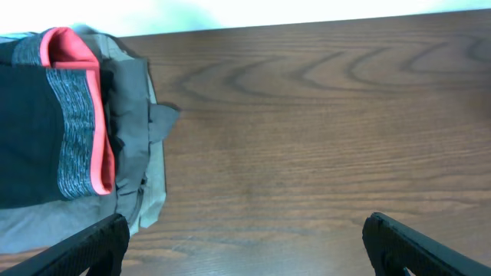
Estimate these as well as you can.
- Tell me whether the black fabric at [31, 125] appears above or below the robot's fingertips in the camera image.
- Above
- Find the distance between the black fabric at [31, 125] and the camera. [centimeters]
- About 27.2cm
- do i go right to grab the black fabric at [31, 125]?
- No
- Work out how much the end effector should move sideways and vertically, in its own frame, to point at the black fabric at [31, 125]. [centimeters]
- 23.8cm left, 3.4cm down
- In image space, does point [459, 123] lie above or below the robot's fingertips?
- Above
